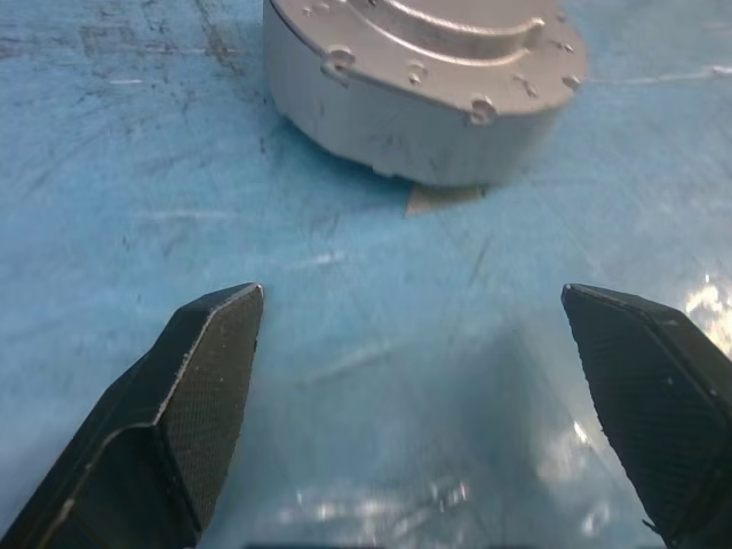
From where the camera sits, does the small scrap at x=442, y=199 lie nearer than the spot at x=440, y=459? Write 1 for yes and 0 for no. 0
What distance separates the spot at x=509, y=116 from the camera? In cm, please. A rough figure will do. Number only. 11
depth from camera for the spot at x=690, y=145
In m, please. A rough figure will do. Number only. 0.19
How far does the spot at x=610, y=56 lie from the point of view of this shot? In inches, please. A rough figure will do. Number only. 8
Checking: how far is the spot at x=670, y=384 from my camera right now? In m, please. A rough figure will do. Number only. 0.07
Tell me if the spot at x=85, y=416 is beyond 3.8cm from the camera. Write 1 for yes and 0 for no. 1
